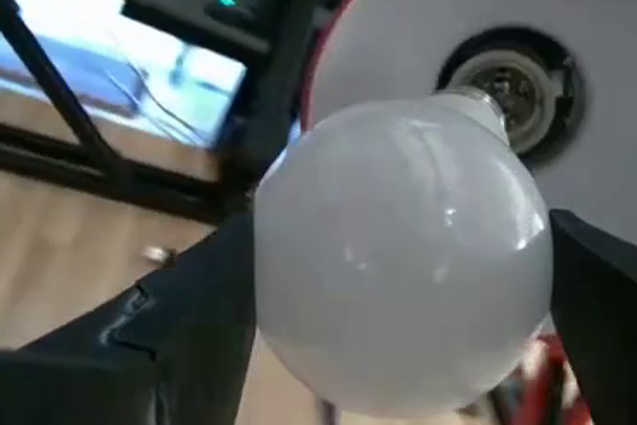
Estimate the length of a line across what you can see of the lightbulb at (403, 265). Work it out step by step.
Real span ≈ 5.8 cm
Edges: (396, 101), (410, 415)
Span in pixels = √((410 - 396)² + (415 - 101)²) = 314 px
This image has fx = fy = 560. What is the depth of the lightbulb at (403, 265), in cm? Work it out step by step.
Distance from the camera = focal length × real span / span in pixels = 560 × 5.8 / 314 = 10.3 cm
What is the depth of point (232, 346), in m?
0.084
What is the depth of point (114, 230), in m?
0.685
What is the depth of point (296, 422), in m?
0.571
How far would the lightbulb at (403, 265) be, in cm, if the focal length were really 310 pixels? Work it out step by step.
Distance from the camera = focal length × real span / span in pixels = 310 × 5.8 / 314 = 5.7 cm
